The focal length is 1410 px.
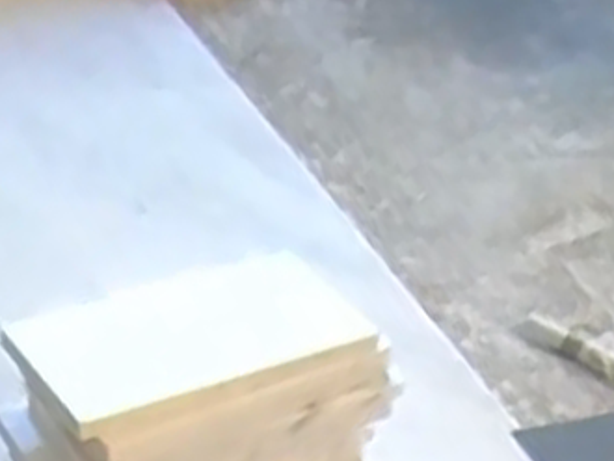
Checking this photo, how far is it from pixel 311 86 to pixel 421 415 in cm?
43.2

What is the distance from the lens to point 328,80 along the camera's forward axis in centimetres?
118.9

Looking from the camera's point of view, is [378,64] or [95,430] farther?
[378,64]

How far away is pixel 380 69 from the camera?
48.16 inches

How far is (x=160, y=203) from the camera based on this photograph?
3.289 feet

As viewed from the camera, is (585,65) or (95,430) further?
(585,65)

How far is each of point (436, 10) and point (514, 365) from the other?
542mm

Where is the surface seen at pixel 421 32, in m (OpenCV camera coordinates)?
(0.102, -0.177, 1.294)

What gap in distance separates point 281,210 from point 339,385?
1.221 ft

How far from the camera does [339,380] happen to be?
63.3 centimetres

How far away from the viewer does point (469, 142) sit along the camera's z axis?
3.712ft

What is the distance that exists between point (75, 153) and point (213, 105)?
14.1 cm

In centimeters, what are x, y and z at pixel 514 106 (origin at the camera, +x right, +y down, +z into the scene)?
(17.2, -10.2, 119.6)

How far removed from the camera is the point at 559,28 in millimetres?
1339

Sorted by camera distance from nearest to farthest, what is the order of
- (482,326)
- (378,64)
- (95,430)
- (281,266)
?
(95,430), (281,266), (482,326), (378,64)

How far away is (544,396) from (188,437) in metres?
0.330

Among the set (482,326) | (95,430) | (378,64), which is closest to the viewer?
(95,430)

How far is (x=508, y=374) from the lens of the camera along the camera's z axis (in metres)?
0.878

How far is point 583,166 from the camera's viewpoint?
1.131 meters

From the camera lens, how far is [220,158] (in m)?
1.039

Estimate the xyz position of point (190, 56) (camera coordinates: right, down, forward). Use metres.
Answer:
(-0.097, -0.145, 1.191)

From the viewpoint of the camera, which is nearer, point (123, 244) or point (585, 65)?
point (123, 244)

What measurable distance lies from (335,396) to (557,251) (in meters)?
0.412
